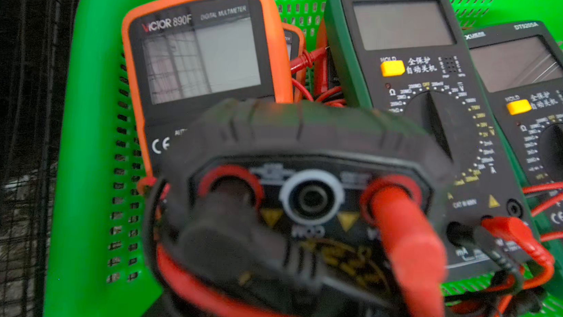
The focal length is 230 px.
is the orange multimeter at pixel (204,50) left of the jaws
Yes

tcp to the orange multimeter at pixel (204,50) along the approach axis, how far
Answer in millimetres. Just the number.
58

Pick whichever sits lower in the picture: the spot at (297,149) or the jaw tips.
The jaw tips

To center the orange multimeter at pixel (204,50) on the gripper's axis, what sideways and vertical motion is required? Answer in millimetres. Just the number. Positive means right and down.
(-47, -71)

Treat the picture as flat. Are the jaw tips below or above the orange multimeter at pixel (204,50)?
Below

